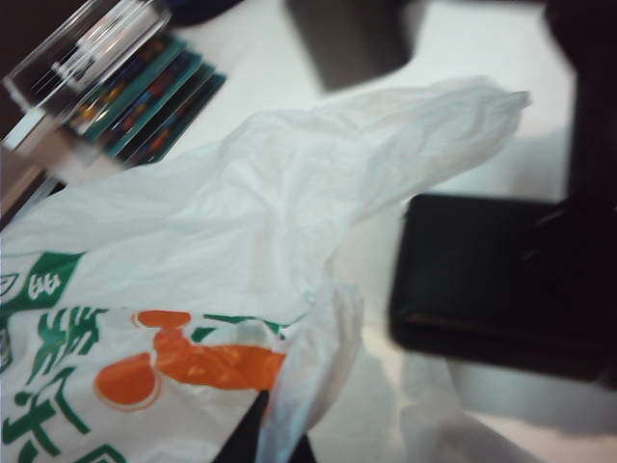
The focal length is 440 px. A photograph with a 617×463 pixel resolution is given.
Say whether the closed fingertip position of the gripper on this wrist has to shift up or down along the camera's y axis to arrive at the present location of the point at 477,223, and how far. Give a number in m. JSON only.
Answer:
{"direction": "up", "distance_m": 0.041}

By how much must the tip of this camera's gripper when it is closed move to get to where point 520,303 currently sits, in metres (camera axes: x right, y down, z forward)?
(0.068, -0.018, 0.032)

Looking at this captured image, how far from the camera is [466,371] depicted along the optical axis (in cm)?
24.4

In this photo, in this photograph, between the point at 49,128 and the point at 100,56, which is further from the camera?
the point at 49,128

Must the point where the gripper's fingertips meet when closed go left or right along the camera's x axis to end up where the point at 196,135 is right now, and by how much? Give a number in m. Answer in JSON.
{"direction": "left", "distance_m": 0.108}

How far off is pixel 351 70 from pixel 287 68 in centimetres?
6.9

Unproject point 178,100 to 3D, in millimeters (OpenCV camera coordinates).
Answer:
(-136, -130, 434)

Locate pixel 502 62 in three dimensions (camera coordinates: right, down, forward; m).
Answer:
(0.140, -0.128, 0.331)

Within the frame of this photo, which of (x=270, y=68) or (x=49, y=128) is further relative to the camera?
(x=49, y=128)

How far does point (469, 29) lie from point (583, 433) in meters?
0.301

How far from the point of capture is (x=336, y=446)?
0.249 metres

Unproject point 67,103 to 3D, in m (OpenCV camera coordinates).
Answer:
(-0.237, -0.122, 0.418)

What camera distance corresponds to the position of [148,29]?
0.425 meters

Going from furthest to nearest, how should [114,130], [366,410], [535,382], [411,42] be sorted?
[114,130]
[411,42]
[366,410]
[535,382]

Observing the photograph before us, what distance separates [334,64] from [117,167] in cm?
24.0

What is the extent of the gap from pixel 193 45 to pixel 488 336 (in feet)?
1.597

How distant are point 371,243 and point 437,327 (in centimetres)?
17.1

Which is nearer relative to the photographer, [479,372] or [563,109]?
[479,372]

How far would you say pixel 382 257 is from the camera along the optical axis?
0.956ft

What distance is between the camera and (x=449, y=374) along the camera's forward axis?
24.6 centimetres

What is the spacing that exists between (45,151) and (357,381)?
457mm

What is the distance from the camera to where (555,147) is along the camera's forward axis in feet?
0.938

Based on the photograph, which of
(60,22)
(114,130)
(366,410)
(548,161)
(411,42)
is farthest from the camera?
(60,22)

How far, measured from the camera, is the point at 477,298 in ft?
0.428

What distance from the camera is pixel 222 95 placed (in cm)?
43.9

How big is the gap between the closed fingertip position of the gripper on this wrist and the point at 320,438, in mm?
179

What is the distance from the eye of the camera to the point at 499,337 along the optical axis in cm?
12.3
